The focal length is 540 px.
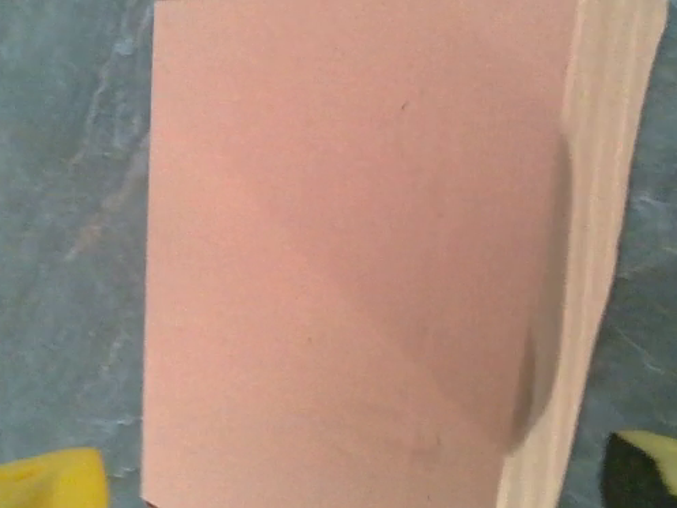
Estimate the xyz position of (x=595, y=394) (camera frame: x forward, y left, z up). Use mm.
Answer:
(123, -60, -33)

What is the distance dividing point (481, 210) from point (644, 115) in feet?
0.174

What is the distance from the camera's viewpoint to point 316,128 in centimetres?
10.7

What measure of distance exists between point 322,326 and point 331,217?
23mm

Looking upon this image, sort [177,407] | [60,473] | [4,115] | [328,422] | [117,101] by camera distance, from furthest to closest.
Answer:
[4,115]
[117,101]
[177,407]
[328,422]
[60,473]

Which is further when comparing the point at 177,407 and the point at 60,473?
the point at 177,407

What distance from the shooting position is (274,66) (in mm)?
114

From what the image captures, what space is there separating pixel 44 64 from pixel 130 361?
0.458 feet

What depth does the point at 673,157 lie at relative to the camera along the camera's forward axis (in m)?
0.110

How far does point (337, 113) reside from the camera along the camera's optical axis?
0.341ft

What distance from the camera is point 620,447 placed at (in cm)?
8.7

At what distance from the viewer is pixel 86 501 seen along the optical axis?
0.295 ft

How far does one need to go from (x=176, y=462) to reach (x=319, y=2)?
12.1 centimetres

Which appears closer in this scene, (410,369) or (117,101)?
(410,369)

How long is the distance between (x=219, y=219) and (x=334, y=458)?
0.060 metres

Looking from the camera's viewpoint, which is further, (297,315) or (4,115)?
(4,115)

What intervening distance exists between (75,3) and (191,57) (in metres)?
0.135

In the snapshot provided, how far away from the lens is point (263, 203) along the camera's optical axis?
0.389 ft

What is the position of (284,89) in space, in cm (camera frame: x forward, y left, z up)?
(11.2, 1.1, 3.4)

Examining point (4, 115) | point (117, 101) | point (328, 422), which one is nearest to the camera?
point (328, 422)

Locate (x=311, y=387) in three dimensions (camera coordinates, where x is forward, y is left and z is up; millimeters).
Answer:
(115, 6, -29)

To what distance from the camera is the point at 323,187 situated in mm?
108

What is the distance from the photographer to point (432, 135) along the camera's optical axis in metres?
0.092
